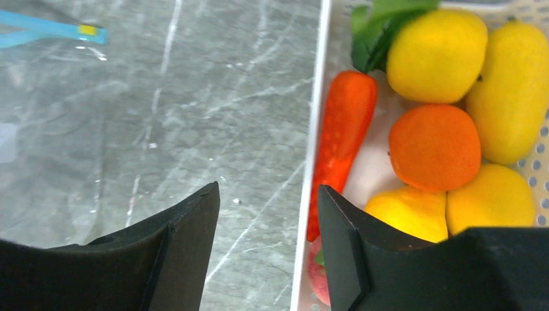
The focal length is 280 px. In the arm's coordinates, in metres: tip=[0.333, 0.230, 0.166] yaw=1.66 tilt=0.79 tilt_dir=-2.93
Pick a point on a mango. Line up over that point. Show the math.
Mango: at (512, 90)
Spot straight below the gripper: (292, 159)
Gap right in the image ≈ 0.178 m
Gap up in the image ≈ 0.063 m
Image right, in the arm's axes = (cos(yaw), sin(yaw)) = (cos(1.66), sin(1.66)) = (-0.089, 0.996)
Image up, in the arm's axes = (-sin(yaw), cos(yaw)) = (-0.996, -0.089)
Move = gap right × image right + gap up × image up = 0.178 × (-0.089, 0.996) + 0.063 × (-0.996, -0.089) = (-0.079, 0.172) m
Goal = tip + move = (0.333, 0.230) + (-0.079, 0.172) = (0.254, 0.402) m
Length of the move = √((-0.079)² + 0.172²) = 0.189 m
Already lined up (within 0.02 m)? 0.189 ≥ 0.02, so no
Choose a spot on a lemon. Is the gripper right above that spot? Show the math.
Lemon: at (438, 55)
Spot straight below the gripper: (292, 159)
Gap right in the image ≈ 0.116 m
Gap up in the image ≈ 0.088 m
Image right, in the arm's axes = (cos(yaw), sin(yaw)) = (cos(1.66), sin(1.66)) = (-0.089, 0.996)
Image up, in the arm's axes = (-sin(yaw), cos(yaw)) = (-0.996, -0.089)
Move = gap right × image right + gap up × image up = 0.116 × (-0.089, 0.996) + 0.088 × (-0.996, -0.089) = (-0.098, 0.108) m
Goal = tip + move = (0.333, 0.230) + (-0.098, 0.108) = (0.235, 0.338) m
Length of the move = √((-0.098)² + 0.108²) = 0.146 m
Lined up (within 0.02 m)? 0.146 ≥ 0.02, so no
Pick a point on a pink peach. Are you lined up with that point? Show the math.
Pink peach: at (318, 278)
Spot straight below the gripper: (292, 159)
Gap right in the image ≈ 0.029 m
Gap up in the image ≈ -0.102 m
Image right, in the arm's axes = (cos(yaw), sin(yaw)) = (cos(1.66), sin(1.66)) = (-0.089, 0.996)
Image up, in the arm's axes = (-sin(yaw), cos(yaw)) = (-0.996, -0.089)
Move = gap right × image right + gap up × image up = 0.029 × (-0.089, 0.996) + (-0.102) × (-0.996, -0.089) = (0.099, 0.038) m
Goal = tip + move = (0.333, 0.230) + (0.099, 0.038) = (0.432, 0.268) m
Length of the move = √(0.099² + 0.038²) = 0.106 m
Lined up (within 0.02 m)? 0.106 ≥ 0.02, so no
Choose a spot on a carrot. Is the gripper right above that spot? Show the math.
Carrot: at (344, 130)
Spot straight below the gripper: (292, 159)
Gap right in the image ≈ 0.049 m
Gap up in the image ≈ 0.031 m
Image right, in the arm's axes = (cos(yaw), sin(yaw)) = (cos(1.66), sin(1.66)) = (-0.089, 0.996)
Image up, in the arm's axes = (-sin(yaw), cos(yaw)) = (-0.996, -0.089)
Move = gap right × image right + gap up × image up = 0.049 × (-0.089, 0.996) + 0.031 × (-0.996, -0.089) = (-0.035, 0.046) m
Goal = tip + move = (0.333, 0.230) + (-0.035, 0.046) = (0.298, 0.276) m
Length of the move = √((-0.035)² + 0.046²) = 0.058 m
Lined up (within 0.02 m)? 0.058 ≥ 0.02, so no
